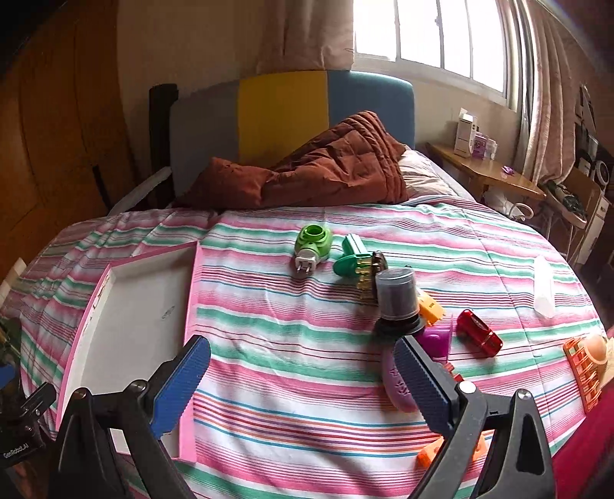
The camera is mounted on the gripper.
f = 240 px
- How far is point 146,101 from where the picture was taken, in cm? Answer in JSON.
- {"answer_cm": 91.0}
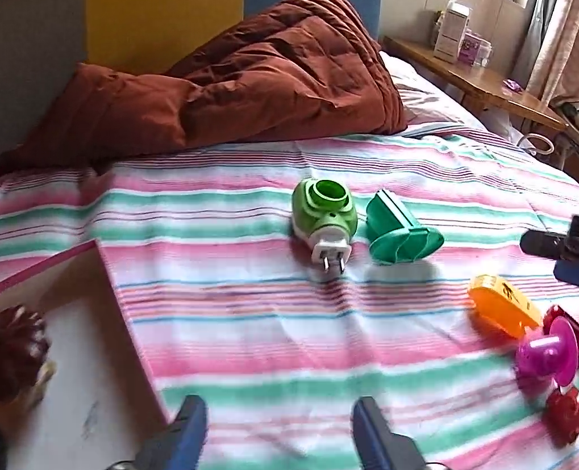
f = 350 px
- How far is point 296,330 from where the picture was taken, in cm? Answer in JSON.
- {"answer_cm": 21.9}
